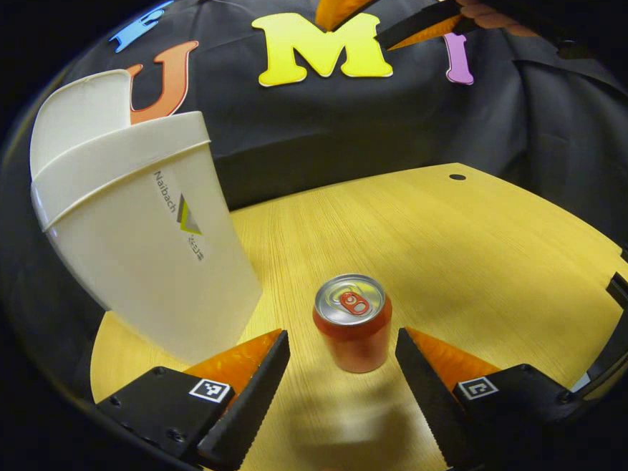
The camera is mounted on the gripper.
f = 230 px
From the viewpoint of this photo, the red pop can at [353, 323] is 135mm away.
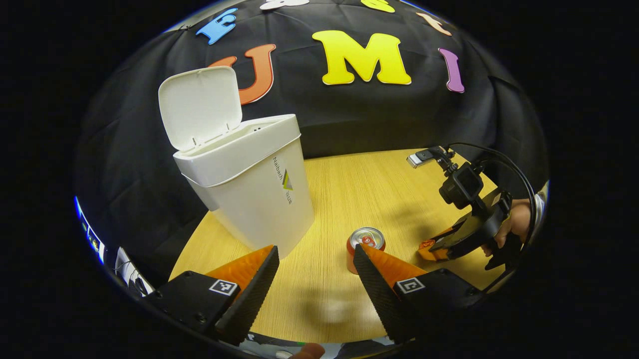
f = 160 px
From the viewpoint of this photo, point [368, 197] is 423mm away.
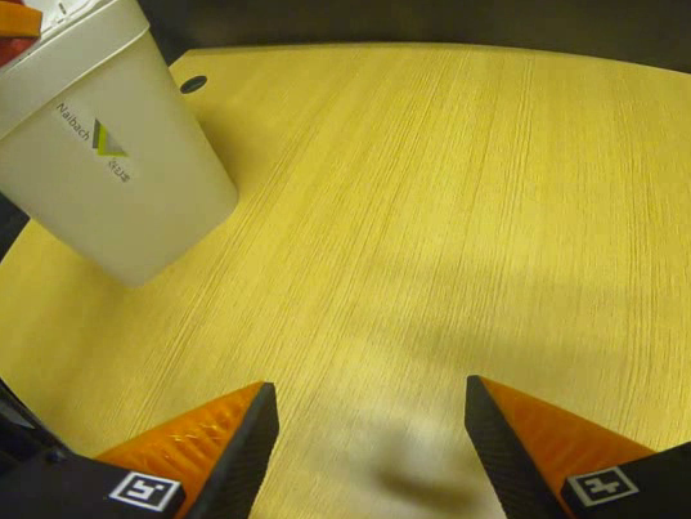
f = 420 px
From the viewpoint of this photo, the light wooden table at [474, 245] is 363mm away.
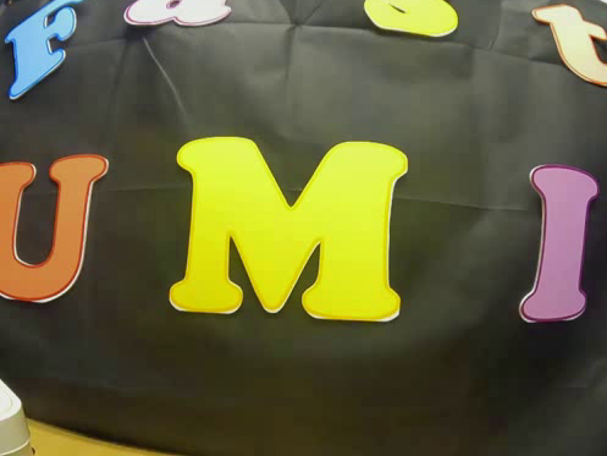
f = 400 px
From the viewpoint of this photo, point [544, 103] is 631mm away.
